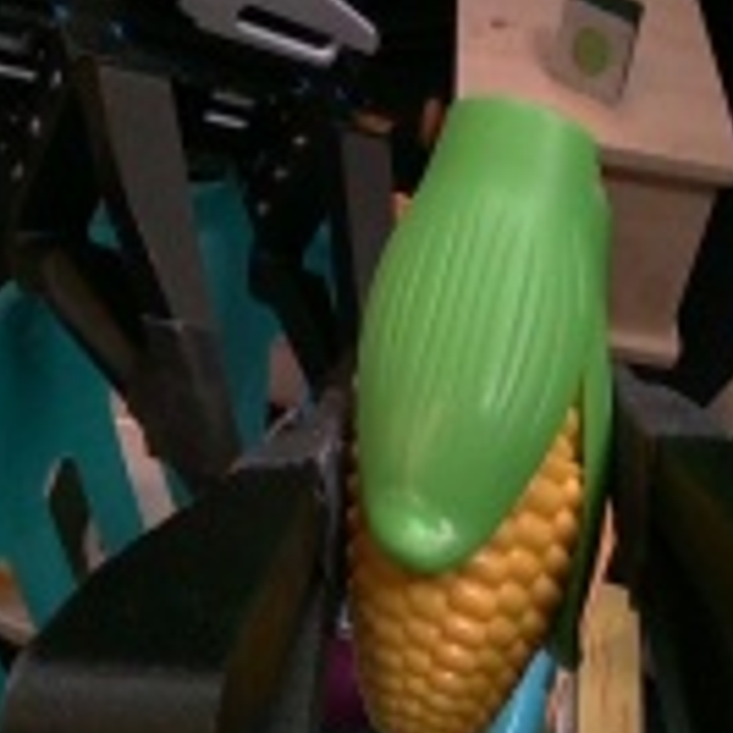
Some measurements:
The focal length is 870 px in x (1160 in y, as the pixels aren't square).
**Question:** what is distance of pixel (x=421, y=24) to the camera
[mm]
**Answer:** 660

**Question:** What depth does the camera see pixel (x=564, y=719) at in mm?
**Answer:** 344

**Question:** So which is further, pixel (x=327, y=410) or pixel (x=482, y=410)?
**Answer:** pixel (x=327, y=410)

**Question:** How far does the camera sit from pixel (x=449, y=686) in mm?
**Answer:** 114

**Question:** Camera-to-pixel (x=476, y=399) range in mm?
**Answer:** 107

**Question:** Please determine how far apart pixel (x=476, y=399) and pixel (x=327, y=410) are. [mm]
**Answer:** 30

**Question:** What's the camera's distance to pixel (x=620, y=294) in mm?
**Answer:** 456

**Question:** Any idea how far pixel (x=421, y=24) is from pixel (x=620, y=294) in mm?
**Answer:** 280

